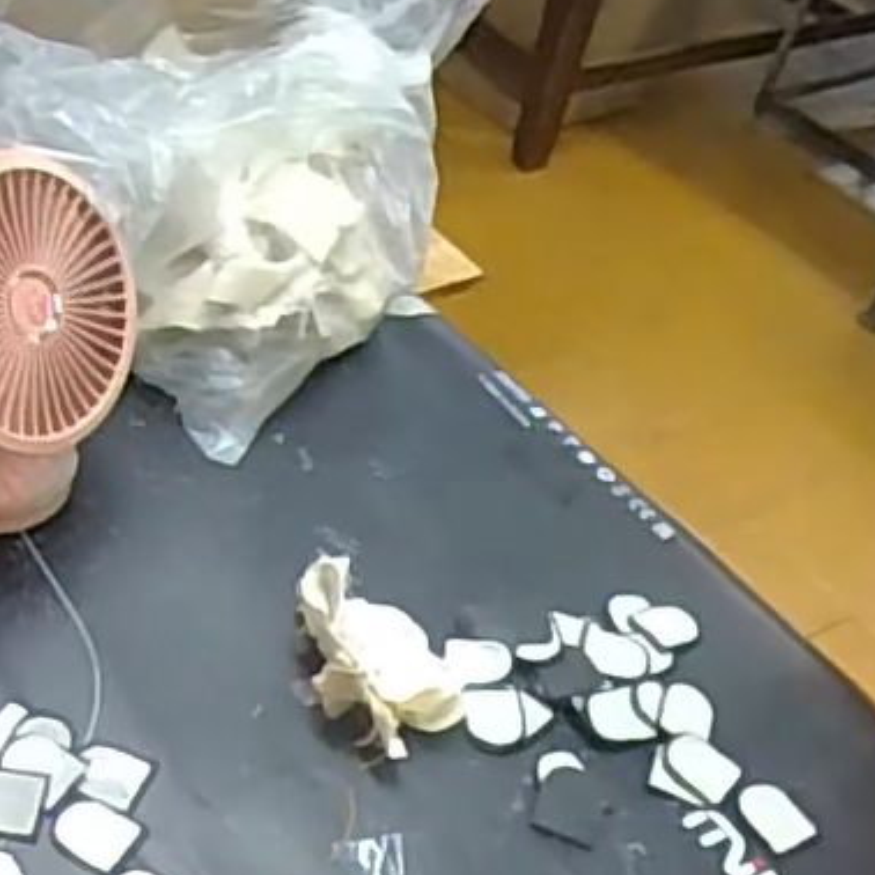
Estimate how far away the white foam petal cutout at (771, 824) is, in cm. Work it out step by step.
Opposite edges: (746, 786), (800, 846)
Physical size ≈ 3.5 cm
Size in pixels = √((800 − 746)² + (846 − 786)²) = 81 px
Focal length ≈ 1380 px
Depth = focal length × physical size / size in pixels = 1380 × 3.5 / 81 = 59.6 cm
